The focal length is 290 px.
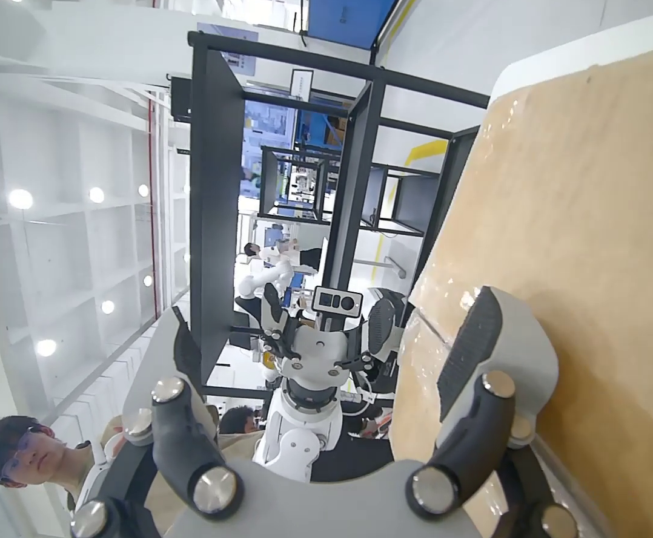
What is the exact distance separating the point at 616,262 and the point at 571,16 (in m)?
1.483

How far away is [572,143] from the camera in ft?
0.302

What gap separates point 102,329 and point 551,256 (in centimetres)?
546.8

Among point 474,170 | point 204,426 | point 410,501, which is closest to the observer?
point 410,501

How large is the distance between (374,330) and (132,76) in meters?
3.825

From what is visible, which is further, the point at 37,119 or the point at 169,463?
the point at 37,119

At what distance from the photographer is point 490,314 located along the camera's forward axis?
8.4 centimetres

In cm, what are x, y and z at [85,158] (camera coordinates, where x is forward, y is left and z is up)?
(380.4, 312.4, 141.2)

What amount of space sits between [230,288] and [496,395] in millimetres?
848

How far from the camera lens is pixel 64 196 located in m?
3.671

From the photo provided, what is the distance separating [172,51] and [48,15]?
1261 mm

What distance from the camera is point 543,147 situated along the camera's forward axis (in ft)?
0.342

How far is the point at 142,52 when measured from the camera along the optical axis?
2831 millimetres

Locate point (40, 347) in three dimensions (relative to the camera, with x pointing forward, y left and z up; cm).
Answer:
(341.0, 340.1, -94.6)

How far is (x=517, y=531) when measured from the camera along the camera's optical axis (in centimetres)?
5.8

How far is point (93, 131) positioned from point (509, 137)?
5188 mm

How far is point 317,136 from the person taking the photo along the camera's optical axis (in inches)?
130.25

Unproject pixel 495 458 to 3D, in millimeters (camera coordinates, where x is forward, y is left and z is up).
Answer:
(59, -36, -41)

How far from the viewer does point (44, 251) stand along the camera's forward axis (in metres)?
3.449

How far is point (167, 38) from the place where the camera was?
2.801m

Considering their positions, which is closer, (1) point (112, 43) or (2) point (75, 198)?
(1) point (112, 43)

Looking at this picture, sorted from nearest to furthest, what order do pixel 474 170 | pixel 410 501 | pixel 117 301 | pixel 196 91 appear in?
pixel 410 501 → pixel 474 170 → pixel 196 91 → pixel 117 301

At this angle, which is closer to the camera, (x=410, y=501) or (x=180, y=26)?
(x=410, y=501)
